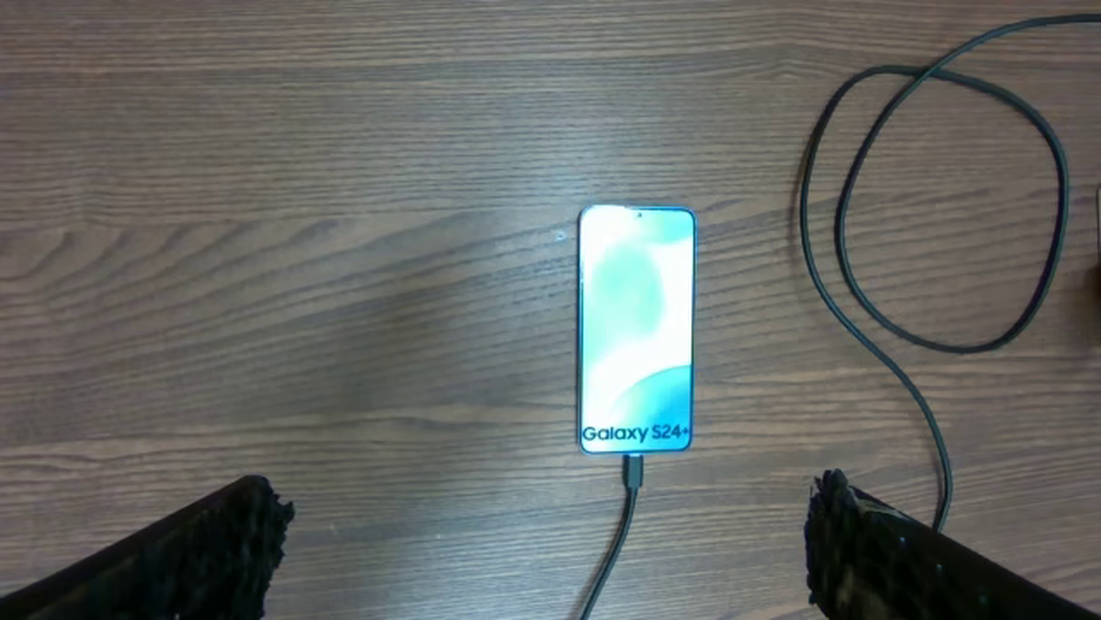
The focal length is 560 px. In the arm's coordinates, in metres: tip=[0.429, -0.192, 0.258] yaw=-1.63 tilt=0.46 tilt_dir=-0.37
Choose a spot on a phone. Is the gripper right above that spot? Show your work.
Phone: pixel (637, 240)
Going straight down, the gripper lands at: (486, 355)
Gap right in the image: about 0.094 m
Gap up in the image: about 0.074 m
Image right, in the arm's axes = (cos(yaw), sin(yaw)) = (cos(-1.63), sin(-1.63)) = (-0.059, -0.998)
Image up, in the arm's axes = (-sin(yaw), cos(yaw)) = (0.998, -0.059)
Move = gap right * image right + gap up * image up = 0.094 * (-0.059, -0.998) + 0.074 * (0.998, -0.059) = (0.068, -0.098) m
Goal = tip + move = (0.429, -0.192) + (0.068, -0.098) = (0.497, -0.290) m
Distance to move = sqrt(0.068^2 + (-0.098)^2) = 0.119 m
Lined up (within 0.02 m)? 0.119 >= 0.02, so no
